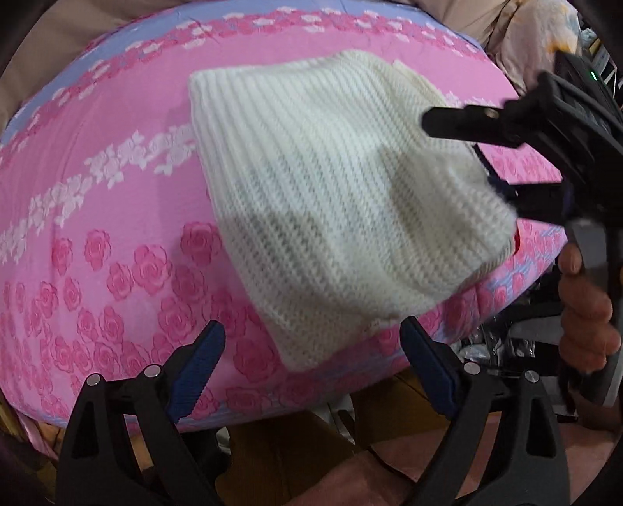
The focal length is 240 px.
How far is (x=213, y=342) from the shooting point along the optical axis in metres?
0.094

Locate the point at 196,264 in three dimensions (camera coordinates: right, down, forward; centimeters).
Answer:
(-9.3, 0.8, 17.6)

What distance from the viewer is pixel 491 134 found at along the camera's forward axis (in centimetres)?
8.8

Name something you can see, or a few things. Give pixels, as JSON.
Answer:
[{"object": "white knit sweater", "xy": [335, 187]}, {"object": "pink rose-patterned sheet", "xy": [97, 234]}]

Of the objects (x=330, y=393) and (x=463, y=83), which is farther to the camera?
(x=463, y=83)

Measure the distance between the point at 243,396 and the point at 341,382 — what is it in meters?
0.080

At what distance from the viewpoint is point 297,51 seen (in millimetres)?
248

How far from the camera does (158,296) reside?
0.165m

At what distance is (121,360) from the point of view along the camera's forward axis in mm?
144

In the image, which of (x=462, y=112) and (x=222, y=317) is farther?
(x=222, y=317)

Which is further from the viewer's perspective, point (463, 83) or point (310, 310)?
point (463, 83)

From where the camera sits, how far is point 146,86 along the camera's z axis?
0.200 m

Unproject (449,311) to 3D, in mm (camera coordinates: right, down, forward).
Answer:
(133, 55, 195)

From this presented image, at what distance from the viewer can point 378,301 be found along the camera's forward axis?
0.143 meters

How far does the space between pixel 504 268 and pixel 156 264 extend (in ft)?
1.203

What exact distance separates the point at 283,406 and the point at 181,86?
0.362 meters

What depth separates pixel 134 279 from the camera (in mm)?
163

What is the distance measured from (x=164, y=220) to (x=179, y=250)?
0.033m
